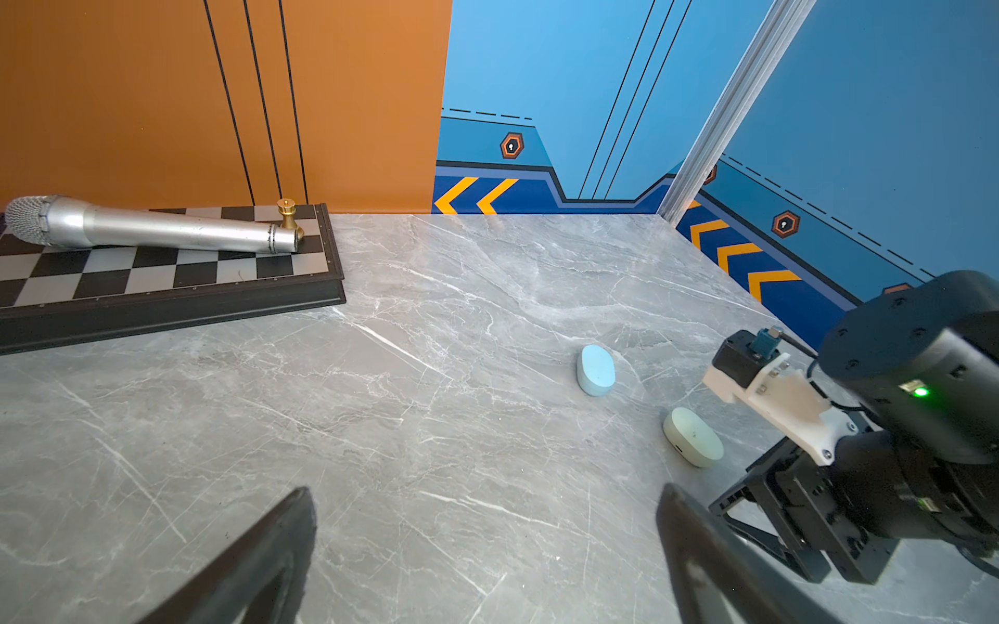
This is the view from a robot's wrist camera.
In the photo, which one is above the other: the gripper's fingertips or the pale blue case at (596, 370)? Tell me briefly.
In the photo, the pale blue case at (596, 370) is above the gripper's fingertips.
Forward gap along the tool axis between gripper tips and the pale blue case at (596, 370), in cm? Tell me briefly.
About 27.1 centimeters.
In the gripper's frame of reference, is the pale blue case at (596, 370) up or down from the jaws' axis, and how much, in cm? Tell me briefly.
It's 16.0 centimeters down in the gripper's frame.
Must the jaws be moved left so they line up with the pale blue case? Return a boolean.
false
